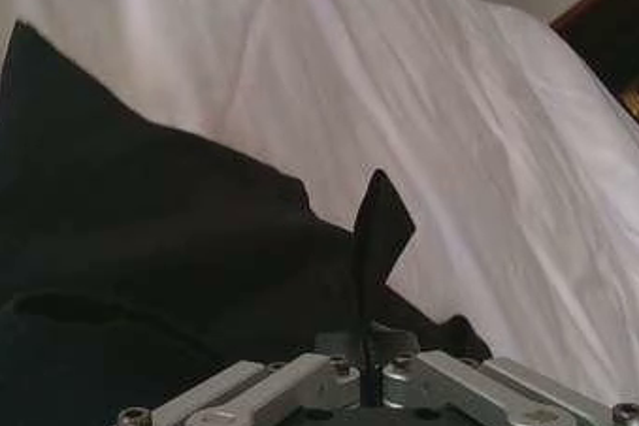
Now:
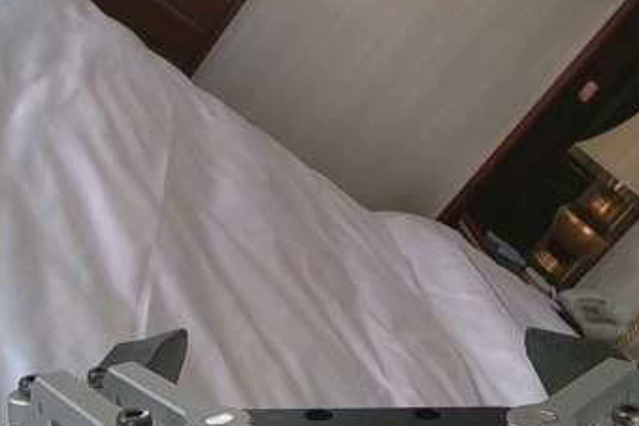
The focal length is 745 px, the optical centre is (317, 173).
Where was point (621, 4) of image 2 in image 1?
out of view
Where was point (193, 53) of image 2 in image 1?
out of view
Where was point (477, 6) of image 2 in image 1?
out of view
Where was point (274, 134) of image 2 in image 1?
out of view
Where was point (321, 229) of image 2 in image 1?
out of view
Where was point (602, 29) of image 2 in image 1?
out of view
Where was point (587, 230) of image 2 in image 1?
out of view
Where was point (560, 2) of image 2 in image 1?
out of view
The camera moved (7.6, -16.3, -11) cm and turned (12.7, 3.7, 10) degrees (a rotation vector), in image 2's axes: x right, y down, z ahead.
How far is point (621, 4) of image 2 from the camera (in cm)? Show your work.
Same point in image 1: out of view, so can't triangulate
Depth ≈ 371.5 cm
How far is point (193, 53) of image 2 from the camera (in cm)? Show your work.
Same point in image 1: out of view, so can't triangulate
Depth ≈ 307.5 cm
